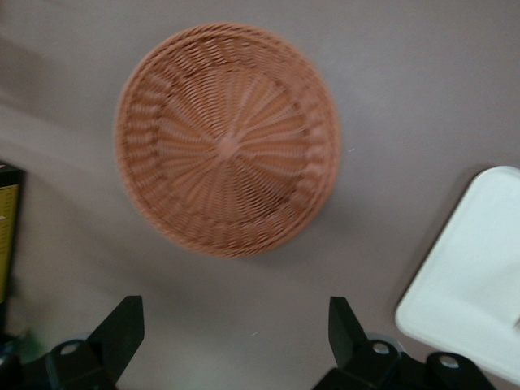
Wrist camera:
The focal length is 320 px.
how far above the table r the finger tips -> 29.9 centimeters.
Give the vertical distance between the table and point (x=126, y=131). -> 4.8 centimeters.
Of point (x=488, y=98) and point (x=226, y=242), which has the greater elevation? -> Point (x=226, y=242).
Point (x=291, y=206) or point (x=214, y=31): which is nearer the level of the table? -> Point (x=291, y=206).
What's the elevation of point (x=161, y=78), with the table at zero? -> 3.3 centimeters.
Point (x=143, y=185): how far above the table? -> 4.1 centimeters.
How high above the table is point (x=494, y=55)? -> 0.0 centimeters.
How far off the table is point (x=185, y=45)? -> 4.5 centimeters.
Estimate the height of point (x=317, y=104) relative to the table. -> 4.1 centimeters.
